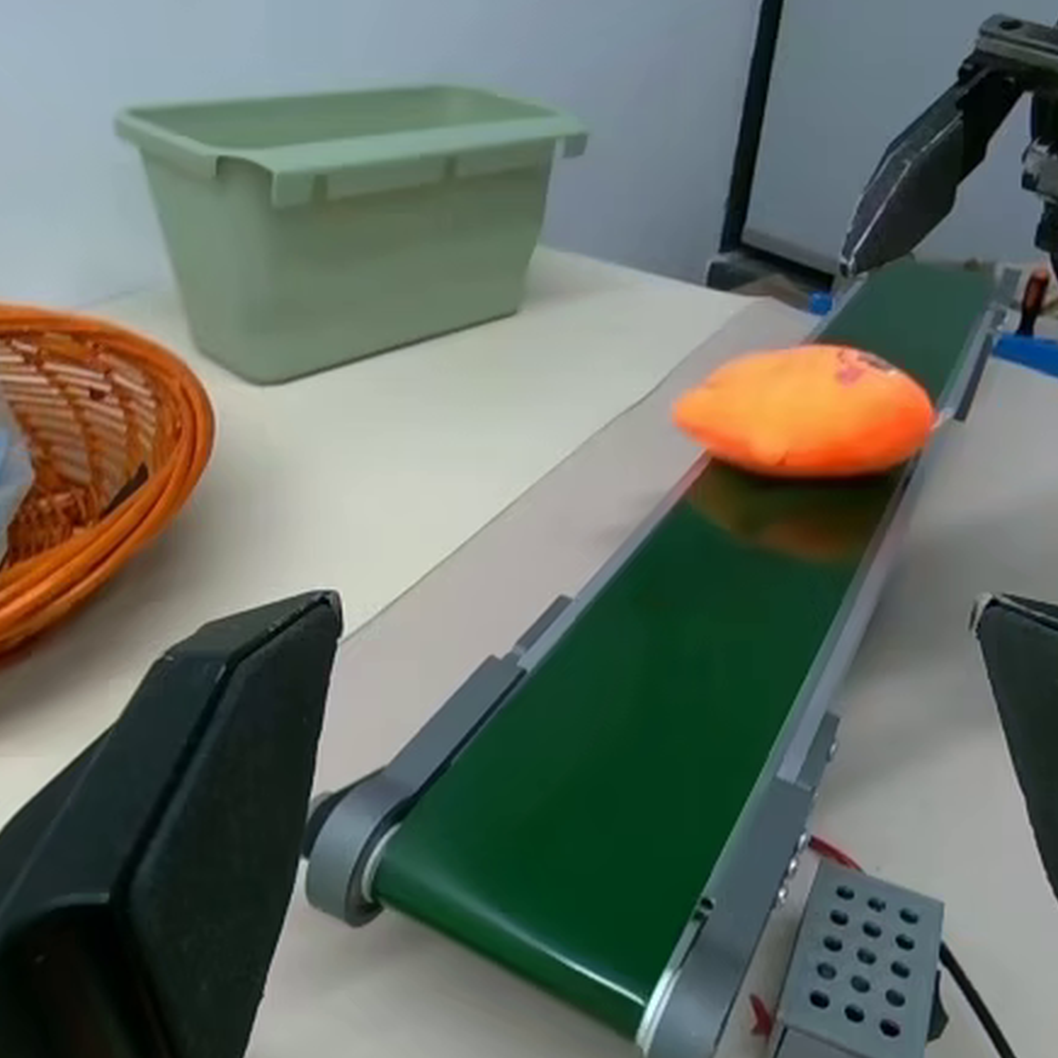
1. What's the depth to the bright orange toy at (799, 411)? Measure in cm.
37.9 cm
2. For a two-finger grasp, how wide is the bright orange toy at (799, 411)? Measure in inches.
2.3 in
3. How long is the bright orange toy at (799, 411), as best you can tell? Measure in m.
0.105 m
